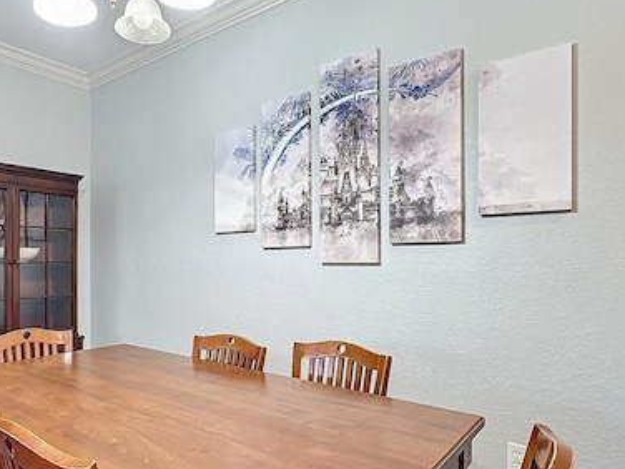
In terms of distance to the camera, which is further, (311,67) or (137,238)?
(137,238)

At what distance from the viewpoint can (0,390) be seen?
4.79 ft

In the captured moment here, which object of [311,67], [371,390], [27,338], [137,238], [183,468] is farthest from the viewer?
[137,238]

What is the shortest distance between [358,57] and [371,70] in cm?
11

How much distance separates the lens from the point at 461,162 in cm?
213

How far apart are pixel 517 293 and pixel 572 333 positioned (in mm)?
224

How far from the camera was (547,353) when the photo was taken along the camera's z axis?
1950mm

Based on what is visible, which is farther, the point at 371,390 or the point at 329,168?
the point at 329,168

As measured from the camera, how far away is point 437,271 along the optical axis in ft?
7.13

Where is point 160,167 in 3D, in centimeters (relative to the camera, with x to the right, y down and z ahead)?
(-107, -46, 326)

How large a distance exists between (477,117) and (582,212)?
0.53 m

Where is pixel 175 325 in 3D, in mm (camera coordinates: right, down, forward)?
(-927, 609, 3088)

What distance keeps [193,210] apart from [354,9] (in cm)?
145

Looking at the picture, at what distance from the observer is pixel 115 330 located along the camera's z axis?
343 cm

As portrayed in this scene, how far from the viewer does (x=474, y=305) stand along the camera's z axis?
2094 millimetres

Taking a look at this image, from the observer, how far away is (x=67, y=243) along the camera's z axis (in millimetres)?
3352

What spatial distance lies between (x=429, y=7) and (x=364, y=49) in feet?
1.02

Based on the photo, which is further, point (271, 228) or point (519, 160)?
point (271, 228)

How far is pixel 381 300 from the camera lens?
2.30 meters

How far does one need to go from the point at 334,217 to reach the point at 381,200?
0.25 meters

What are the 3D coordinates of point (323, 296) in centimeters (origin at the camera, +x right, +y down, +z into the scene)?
(4, 32, 248)

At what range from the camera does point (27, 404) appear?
1334 millimetres

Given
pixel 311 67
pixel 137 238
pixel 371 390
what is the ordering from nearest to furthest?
pixel 371 390
pixel 311 67
pixel 137 238
